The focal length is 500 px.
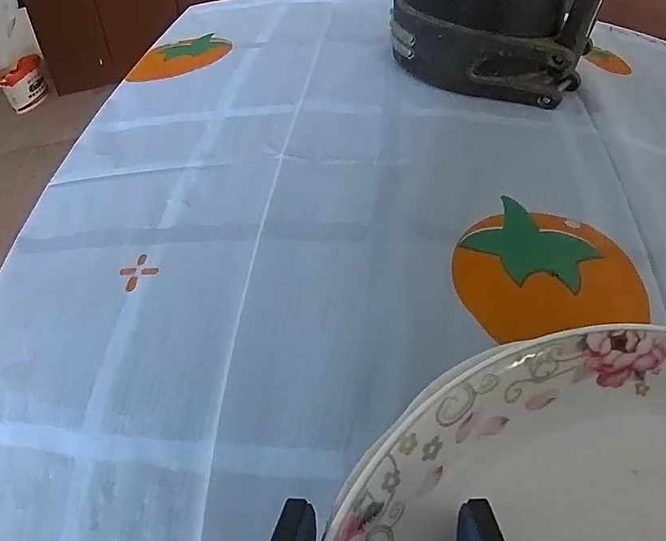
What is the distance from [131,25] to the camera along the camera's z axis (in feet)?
6.37

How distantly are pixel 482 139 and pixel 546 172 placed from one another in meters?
0.04

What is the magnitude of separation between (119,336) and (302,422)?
89 millimetres

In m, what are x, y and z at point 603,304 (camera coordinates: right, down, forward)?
(0.114, 0.010, 0.188)

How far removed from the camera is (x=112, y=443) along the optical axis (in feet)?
0.54

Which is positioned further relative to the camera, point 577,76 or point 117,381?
point 577,76

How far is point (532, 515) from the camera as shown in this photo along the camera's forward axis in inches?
4.61

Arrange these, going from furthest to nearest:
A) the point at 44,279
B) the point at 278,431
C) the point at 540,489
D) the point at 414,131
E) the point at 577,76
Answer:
the point at 577,76 > the point at 414,131 > the point at 44,279 > the point at 278,431 > the point at 540,489

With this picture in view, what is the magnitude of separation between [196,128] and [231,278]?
0.13 m

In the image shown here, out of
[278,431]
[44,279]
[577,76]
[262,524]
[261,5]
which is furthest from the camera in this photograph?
[261,5]

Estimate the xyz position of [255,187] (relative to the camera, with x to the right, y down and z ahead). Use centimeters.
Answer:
(-3.9, -4.2, 24.5)

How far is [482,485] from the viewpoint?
0.394ft

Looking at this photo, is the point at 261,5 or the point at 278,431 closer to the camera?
the point at 278,431

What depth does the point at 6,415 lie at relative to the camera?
0.17 meters

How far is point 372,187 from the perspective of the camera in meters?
0.24

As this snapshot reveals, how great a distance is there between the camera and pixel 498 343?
0.18 meters

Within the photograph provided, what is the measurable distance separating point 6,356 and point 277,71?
0.811 feet

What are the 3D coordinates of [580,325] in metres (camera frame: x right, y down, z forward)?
(0.100, 0.019, 0.182)

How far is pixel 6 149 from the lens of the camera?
2008mm

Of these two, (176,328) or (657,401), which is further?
(176,328)

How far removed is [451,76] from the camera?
0.29m

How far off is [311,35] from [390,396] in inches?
12.41

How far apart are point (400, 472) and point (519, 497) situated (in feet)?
0.13
